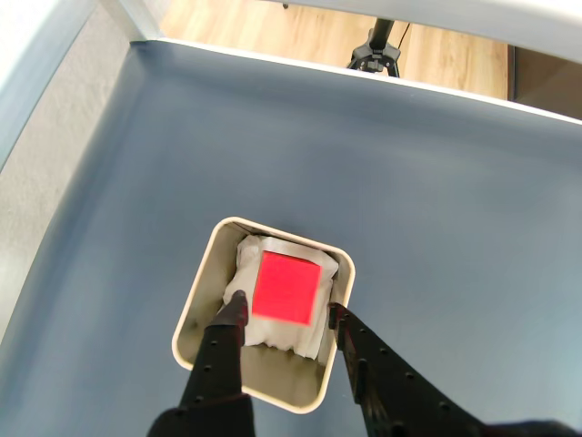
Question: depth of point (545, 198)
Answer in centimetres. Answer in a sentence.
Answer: The camera is separated from point (545, 198) by 20.0 centimetres.

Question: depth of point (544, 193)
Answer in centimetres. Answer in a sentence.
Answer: The camera is separated from point (544, 193) by 20.1 centimetres.

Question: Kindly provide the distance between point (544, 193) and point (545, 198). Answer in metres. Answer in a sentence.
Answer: The straight-line distance between point (544, 193) and point (545, 198) is 0.005 metres.

